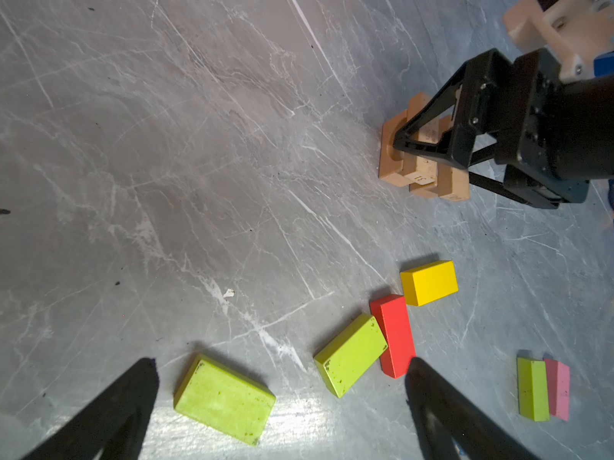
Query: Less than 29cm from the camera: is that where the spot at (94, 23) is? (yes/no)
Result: Yes
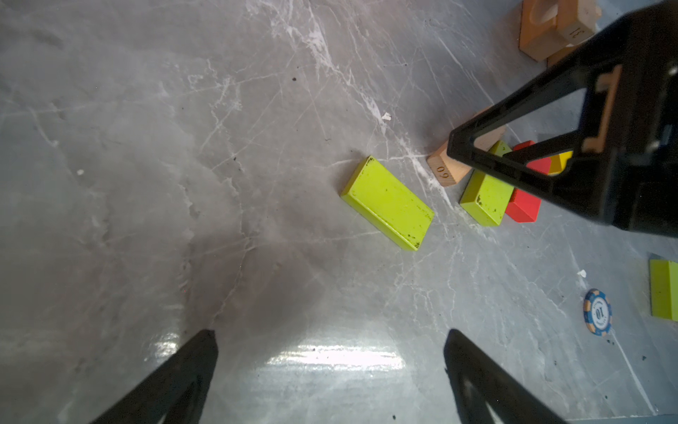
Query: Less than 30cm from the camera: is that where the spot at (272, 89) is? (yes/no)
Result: Yes
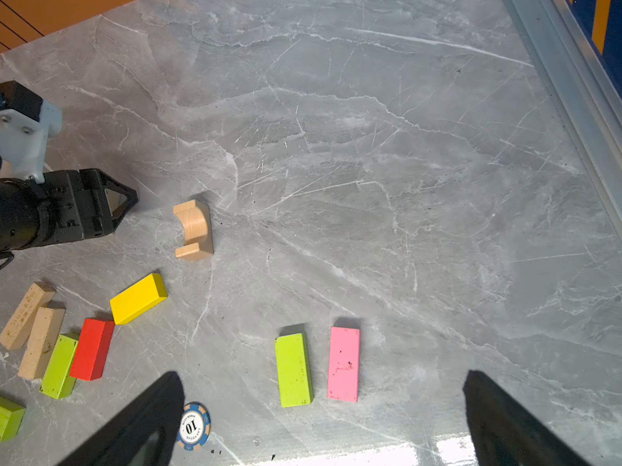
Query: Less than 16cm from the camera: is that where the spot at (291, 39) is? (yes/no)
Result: No
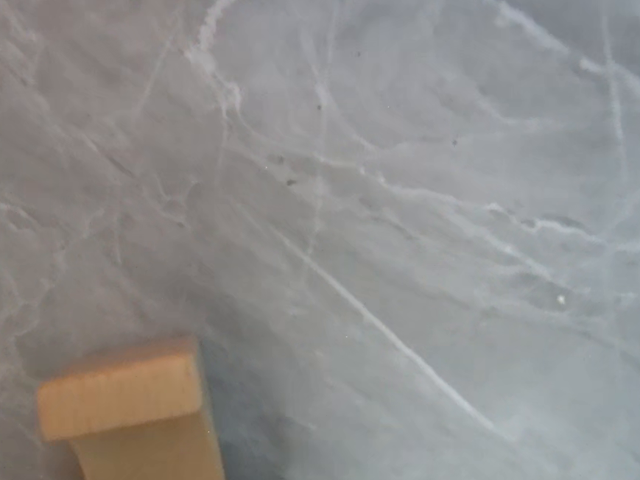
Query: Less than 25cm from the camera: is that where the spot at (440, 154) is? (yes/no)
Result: Yes
